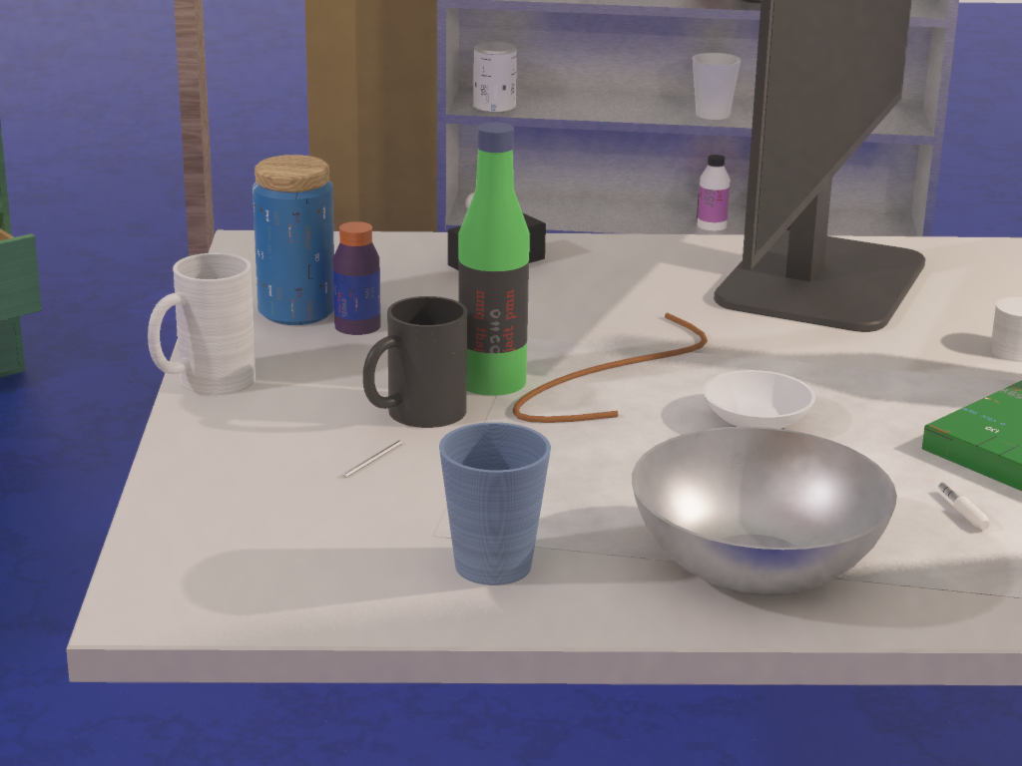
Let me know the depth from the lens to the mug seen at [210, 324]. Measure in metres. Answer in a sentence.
The camera is 1.60m from the mug seen at [210, 324].
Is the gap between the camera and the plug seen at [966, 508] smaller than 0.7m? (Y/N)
N.
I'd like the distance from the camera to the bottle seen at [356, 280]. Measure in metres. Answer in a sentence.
I'd estimate 1.73m.
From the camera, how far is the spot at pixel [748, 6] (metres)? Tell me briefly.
Roughly 3.18m from the viewpoint.
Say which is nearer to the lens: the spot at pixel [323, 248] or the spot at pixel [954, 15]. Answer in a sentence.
The spot at pixel [323, 248] is nearer the lens.
